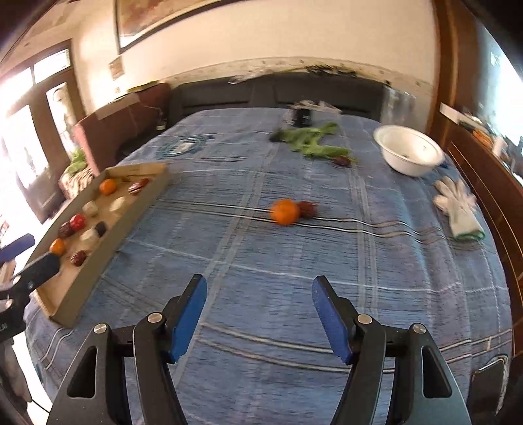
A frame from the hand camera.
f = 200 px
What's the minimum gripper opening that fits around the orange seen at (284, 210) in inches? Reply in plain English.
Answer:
Around 1.3in, I'd say.
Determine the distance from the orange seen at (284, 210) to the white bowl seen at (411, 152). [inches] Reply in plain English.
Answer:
13.5in
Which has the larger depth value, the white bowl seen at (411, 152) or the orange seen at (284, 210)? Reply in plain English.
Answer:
I'd go with the white bowl.
